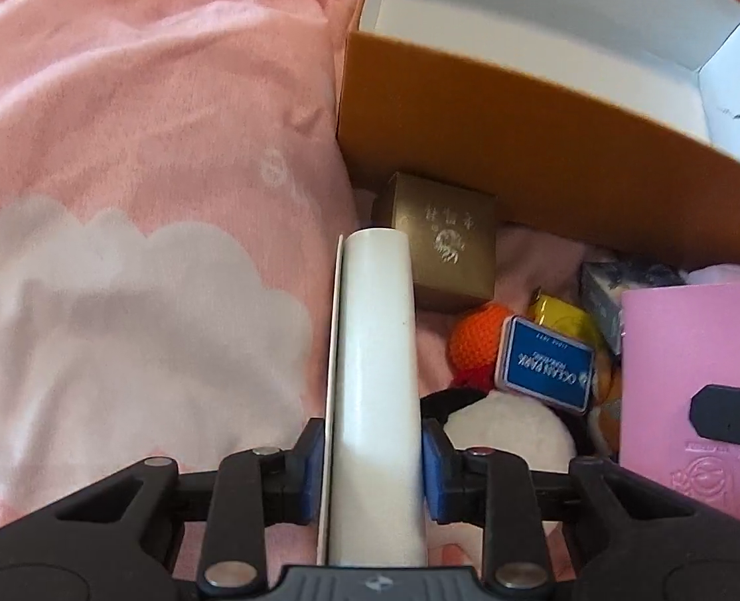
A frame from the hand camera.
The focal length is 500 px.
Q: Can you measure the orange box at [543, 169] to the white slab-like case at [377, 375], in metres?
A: A straight line from the orange box at [543, 169] to the white slab-like case at [377, 375] would be 0.138m long.
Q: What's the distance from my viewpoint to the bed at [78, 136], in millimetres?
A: The camera is separated from the bed at [78, 136] by 152mm.
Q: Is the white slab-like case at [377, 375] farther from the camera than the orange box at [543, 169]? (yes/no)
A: no
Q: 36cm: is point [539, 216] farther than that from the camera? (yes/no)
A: no
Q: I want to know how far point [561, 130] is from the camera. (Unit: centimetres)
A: Seen from the camera, point [561, 130] lies at a depth of 18.5cm.
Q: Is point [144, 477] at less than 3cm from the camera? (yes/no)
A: no
